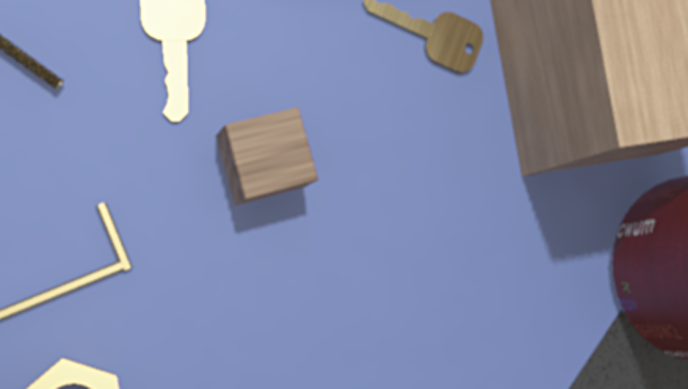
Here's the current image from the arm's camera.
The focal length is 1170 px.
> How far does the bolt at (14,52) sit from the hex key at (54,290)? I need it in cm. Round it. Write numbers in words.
Eight centimetres
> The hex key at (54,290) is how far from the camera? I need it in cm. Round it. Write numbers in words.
Forty-one centimetres
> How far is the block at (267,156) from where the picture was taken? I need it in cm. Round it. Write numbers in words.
Forty-one centimetres
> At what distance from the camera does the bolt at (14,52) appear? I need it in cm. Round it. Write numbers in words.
Forty-one centimetres
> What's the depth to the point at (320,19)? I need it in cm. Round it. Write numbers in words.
Forty-five centimetres
